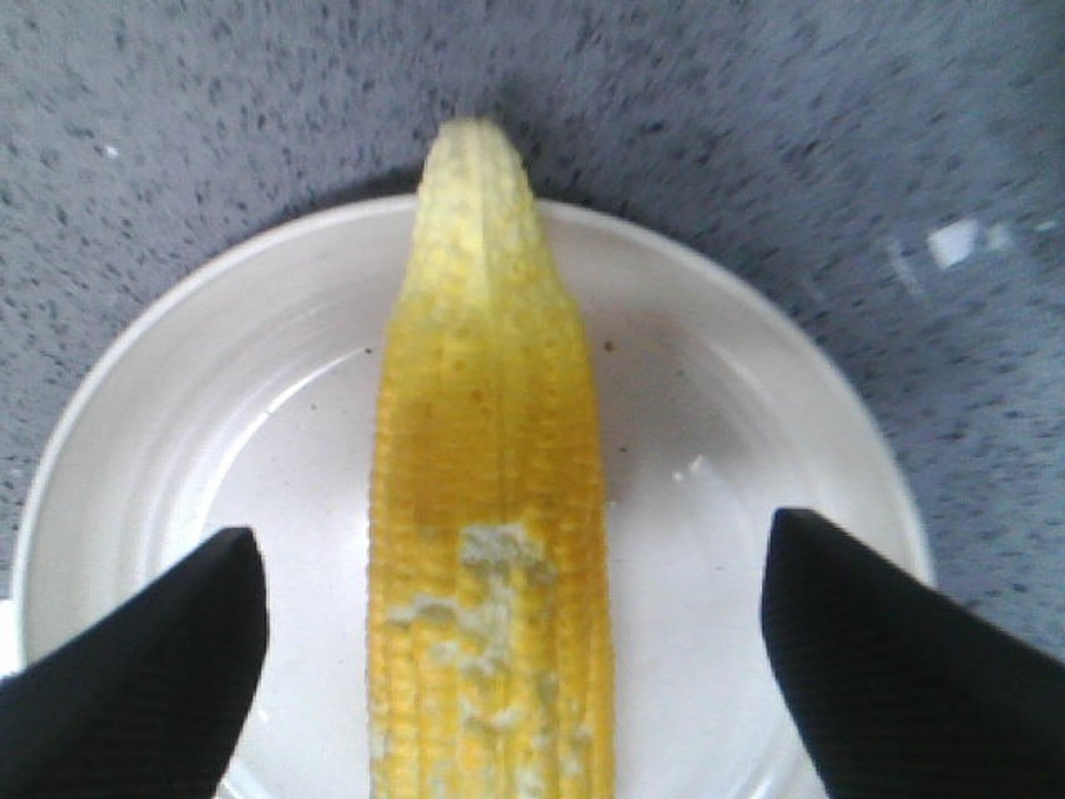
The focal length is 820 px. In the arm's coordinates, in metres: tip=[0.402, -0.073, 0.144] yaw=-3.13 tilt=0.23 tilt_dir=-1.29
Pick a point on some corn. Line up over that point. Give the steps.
Corn: pixel (490, 611)
Where the gripper would land: (521, 511)
Error right in the image ≈ -0.005 m
Error up in the image ≈ -0.019 m
Image right, in the arm's axes = (cos(yaw), sin(yaw)) = (cos(-3.13), sin(-3.13)) = (-1.000, -0.012)
Image up, in the arm's axes = (-sin(yaw), cos(yaw)) = (0.012, -1.000)
Move = error right × image right + error up × image up = -0.005 × (-1.000, -0.012) + (-0.019) × (0.012, -1.000) = (0.005, 0.019) m
Goal = tip + move = (0.402, -0.073) + (0.005, 0.019) = (0.407, -0.054) m
Length of the move = √(0.005² + 0.019²) = 0.01965 m
Lined up before moving (within 0.02 m)? 0.01965 < 0.02, so yes
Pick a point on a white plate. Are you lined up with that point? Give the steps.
White plate: pixel (223, 415)
Where the gripper would land: (521, 511)
Error right in the image ≈ -0.069 m
Error up in the image ≈ 0.007 m
Image right, in the arm's axes = (cos(yaw), sin(yaw)) = (cos(-3.13), sin(-3.13)) = (-1.000, -0.012)
Image up, in the arm's axes = (-sin(yaw), cos(yaw)) = (0.012, -1.000)
Move = error right × image right + error up × image up = -0.069 × (-1.000, -0.012) + 0.007 × (0.012, -1.000) = (0.069, -0.006) m
Goal = tip + move = (0.402, -0.073) + (0.069, -0.006) = (0.471, -0.079) m
Length of the move = √(0.069² + (-0.006)²) = 0.069 m
Lined up (within 0.02 m)? 0.069 ≥ 0.02, so no
